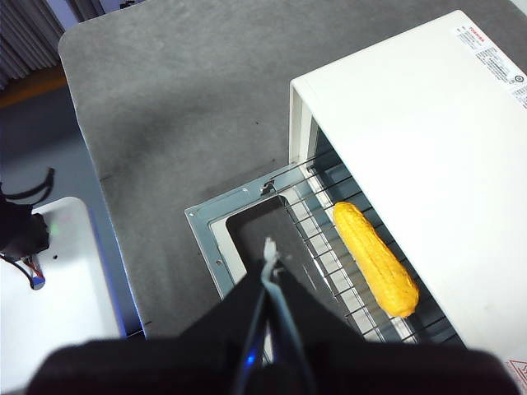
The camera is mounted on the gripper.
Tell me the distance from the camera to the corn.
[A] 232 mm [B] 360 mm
B
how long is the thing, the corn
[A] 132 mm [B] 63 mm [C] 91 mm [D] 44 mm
A
